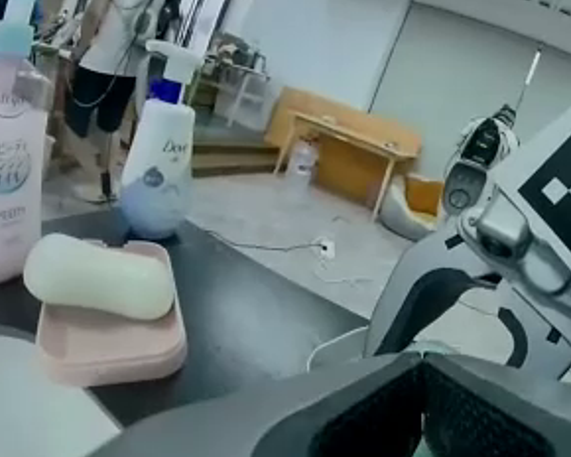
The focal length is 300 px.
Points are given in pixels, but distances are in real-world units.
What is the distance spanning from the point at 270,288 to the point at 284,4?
468.9 centimetres

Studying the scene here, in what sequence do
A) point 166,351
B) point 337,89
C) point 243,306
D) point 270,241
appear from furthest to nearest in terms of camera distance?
point 337,89 → point 270,241 → point 243,306 → point 166,351

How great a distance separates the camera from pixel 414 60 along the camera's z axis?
10.068 ft

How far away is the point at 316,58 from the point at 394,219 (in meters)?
2.482

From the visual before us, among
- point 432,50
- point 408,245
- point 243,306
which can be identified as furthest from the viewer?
point 432,50

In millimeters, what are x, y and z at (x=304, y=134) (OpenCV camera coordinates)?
(169, -1043, 3349)

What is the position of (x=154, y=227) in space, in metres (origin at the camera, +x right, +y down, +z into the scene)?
(-0.123, 0.000, 0.297)

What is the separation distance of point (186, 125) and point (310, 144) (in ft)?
10.139

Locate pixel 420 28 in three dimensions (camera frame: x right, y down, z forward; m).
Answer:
(1.440, -2.485, 2.937)

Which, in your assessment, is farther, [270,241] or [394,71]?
[394,71]

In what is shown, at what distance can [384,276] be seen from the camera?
1.941m

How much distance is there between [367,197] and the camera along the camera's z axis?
337.1 centimetres

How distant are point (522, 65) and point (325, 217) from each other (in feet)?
9.260

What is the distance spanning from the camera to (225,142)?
324.4 centimetres

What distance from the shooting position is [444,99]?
9.705 ft

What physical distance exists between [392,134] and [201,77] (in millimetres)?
2799

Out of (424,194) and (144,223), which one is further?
(424,194)

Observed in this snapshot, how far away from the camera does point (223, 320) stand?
0.239 metres

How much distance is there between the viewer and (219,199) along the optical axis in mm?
2490

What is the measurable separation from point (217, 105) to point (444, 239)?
4726 millimetres

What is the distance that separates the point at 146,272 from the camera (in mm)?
205

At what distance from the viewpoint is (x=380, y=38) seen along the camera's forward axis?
3.137 metres

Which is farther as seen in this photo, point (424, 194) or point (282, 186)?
point (282, 186)
